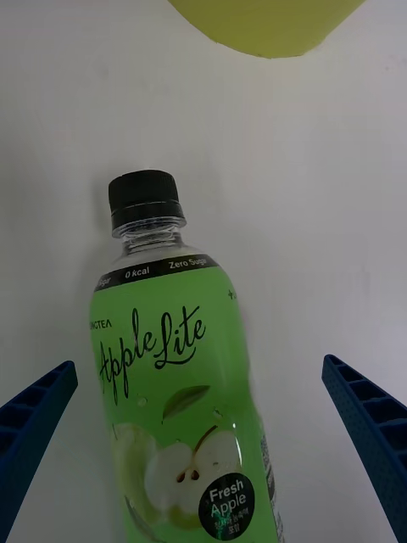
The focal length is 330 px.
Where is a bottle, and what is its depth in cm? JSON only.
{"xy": [175, 382], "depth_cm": 11.3}
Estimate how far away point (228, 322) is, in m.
0.125
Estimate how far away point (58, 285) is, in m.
0.159
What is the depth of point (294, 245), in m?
0.205
